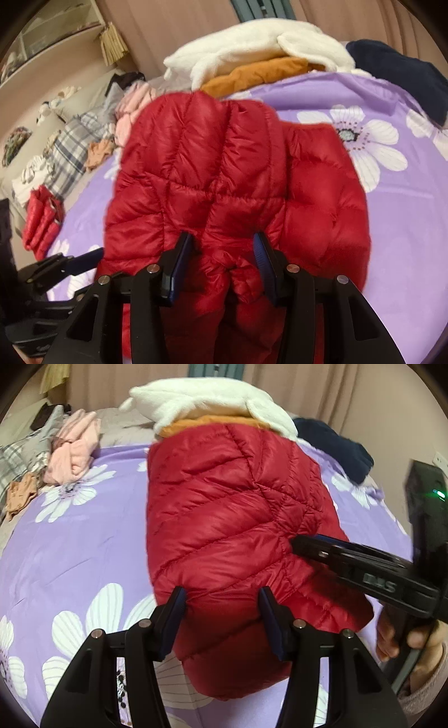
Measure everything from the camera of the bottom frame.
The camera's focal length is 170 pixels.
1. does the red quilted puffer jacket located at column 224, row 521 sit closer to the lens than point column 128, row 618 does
Yes
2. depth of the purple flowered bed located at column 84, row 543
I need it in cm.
About 21.3 cm
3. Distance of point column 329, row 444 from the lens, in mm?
About 426 mm
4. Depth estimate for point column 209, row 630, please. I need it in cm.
About 10.2 cm
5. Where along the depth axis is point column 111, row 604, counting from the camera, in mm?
About 167 mm
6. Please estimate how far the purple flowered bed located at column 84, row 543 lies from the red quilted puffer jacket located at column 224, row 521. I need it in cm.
About 24.7 cm
